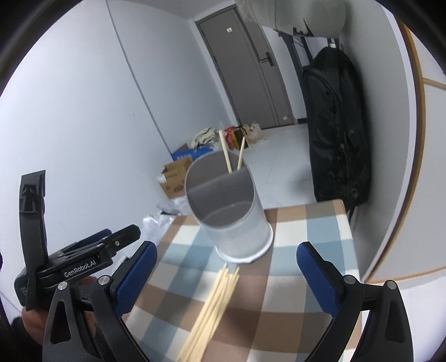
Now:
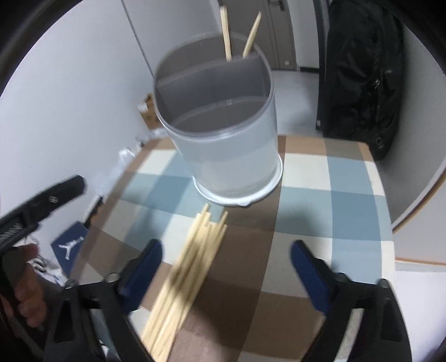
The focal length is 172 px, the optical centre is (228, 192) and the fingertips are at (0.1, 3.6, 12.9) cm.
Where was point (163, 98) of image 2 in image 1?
[193, 201]
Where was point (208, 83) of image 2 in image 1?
[219, 190]
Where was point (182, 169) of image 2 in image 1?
[206, 240]
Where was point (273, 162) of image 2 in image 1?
[265, 233]
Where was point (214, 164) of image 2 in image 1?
[228, 242]
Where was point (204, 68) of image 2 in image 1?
[216, 179]
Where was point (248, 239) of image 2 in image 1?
[253, 282]
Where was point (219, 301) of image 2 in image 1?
[235, 320]
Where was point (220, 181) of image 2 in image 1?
[232, 250]
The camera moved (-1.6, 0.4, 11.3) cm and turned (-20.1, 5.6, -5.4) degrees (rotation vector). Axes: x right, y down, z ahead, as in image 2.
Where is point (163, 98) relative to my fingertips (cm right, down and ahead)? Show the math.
Same point in image 1: (193, 201)
Lens distortion: too large to triangulate
Estimated depth ≈ 13.7 cm
Right of the camera ≈ -6.2 cm
Down from the camera ≈ -9.0 cm
From the fingertips = (right, down, depth) - fingertips = (-6.2, -9.0, 13.7) - (0.1, 3.6, 12.9) = (-6.3, -12.6, 0.8) cm
Would closing now pinch that exact spot? no
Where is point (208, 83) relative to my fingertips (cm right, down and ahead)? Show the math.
Same point in image 1: (219, 190)
Lens distortion: too large to triangulate
Estimated depth ≈ 14.0 cm
Right of the camera ≈ -1.9 cm
Down from the camera ≈ -10.6 cm
From the fingertips = (right, down, depth) - fingertips = (-1.9, -10.6, 14.0) - (0.1, 3.6, 12.9) = (-2.0, -14.2, 1.1) cm
Would closing now pinch that exact spot? no
